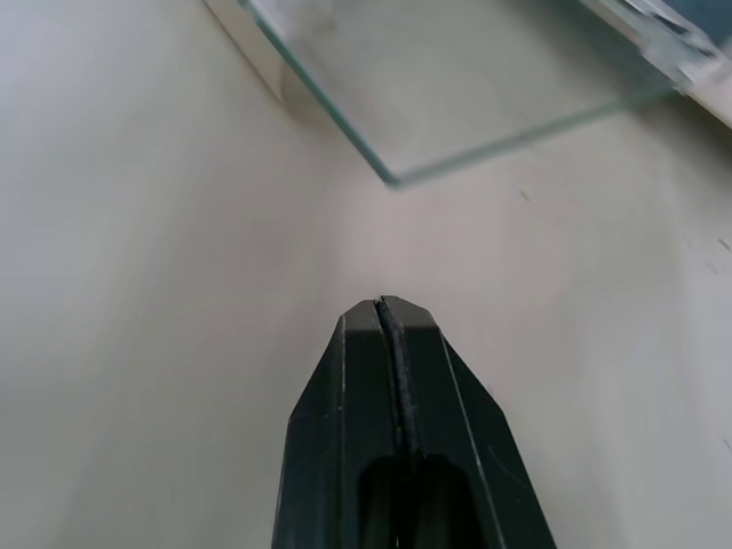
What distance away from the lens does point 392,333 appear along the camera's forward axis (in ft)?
0.25

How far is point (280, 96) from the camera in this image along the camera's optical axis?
13.7 cm

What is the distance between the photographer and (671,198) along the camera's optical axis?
0.503 ft

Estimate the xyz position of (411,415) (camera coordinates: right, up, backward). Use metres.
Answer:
(0.007, -0.019, -0.061)

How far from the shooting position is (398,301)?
0.09m

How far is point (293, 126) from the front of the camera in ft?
0.43

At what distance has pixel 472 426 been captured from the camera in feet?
0.20

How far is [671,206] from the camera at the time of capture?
0.15 m

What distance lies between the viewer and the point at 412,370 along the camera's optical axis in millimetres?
67

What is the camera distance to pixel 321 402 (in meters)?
0.06
